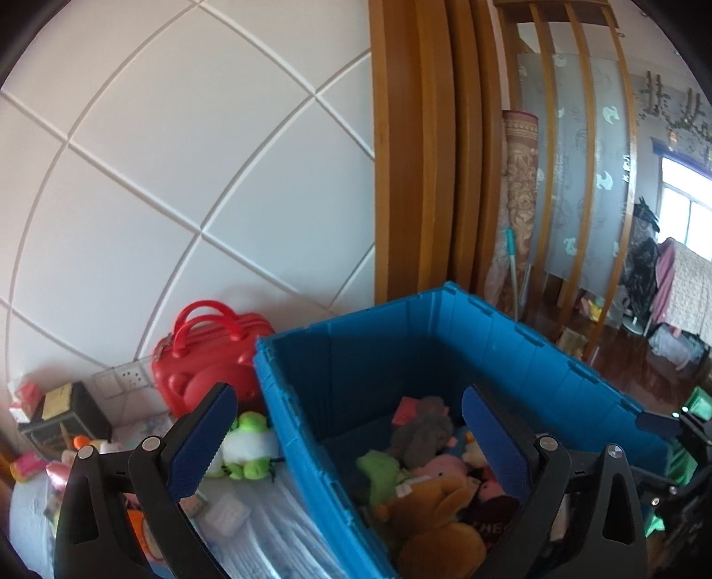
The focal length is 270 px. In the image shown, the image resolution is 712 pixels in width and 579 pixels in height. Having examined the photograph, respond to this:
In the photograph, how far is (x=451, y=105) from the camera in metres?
0.553

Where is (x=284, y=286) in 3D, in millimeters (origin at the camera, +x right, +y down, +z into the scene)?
(-176, -49, 703)

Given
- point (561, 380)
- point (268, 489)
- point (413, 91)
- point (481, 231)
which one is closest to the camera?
point (561, 380)

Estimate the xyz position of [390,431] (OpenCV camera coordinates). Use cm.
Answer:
(8.9, 29.1, 58.2)

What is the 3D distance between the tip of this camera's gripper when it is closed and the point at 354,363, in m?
0.397

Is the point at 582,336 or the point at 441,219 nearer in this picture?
the point at 441,219

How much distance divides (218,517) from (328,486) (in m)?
0.392

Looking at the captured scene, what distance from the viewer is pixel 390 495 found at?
11.84 inches

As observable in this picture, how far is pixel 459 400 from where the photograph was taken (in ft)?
1.865

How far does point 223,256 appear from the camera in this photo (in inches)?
22.97

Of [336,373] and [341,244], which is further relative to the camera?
[341,244]

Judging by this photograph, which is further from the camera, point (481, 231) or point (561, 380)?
point (481, 231)

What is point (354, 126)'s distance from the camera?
2.028 ft

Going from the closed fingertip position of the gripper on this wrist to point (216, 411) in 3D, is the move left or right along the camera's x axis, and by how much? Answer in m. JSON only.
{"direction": "left", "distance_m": 0.052}

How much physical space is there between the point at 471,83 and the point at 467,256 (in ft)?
1.874

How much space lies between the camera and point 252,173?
54.2 centimetres

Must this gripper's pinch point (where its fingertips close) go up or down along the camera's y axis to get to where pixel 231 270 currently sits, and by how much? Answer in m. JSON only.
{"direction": "up", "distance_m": 0.118}

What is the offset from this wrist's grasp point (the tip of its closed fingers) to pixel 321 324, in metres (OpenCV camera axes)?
(-0.050, -0.001, 0.332)

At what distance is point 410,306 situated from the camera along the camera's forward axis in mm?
539

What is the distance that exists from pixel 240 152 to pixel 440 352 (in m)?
0.639

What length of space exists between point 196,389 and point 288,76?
0.732m

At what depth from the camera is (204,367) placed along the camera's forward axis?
1.599 feet

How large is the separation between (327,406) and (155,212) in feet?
1.810

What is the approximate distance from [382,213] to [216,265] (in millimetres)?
426

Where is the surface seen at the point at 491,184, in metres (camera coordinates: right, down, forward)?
(0.467, -0.402, 0.770)

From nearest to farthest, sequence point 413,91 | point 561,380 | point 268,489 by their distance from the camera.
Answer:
point 561,380
point 268,489
point 413,91

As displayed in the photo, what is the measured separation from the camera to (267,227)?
0.616 m
